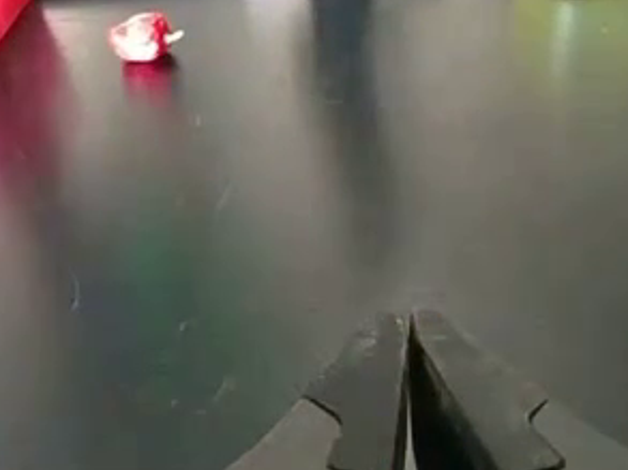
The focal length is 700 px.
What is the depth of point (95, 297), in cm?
26.8
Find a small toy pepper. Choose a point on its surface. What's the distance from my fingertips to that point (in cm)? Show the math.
Where the fingertips would meet: pixel (411, 346), depth ≈ 11.0 cm
Small toy pepper: pixel (140, 37), depth ≈ 42.2 cm
Forward = object depth − fingertip depth = 42.2 − 11.0 = 31.2 cm
Right of the fingertips ≈ -13.6 cm
Down from the fingertips ≈ -13.3 cm
Total distance = √(forward² + right² + down²) = √(31.2² + (-13.6)² + (-13.3)²) = 36.5 cm
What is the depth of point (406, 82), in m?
0.378
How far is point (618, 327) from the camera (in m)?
0.233
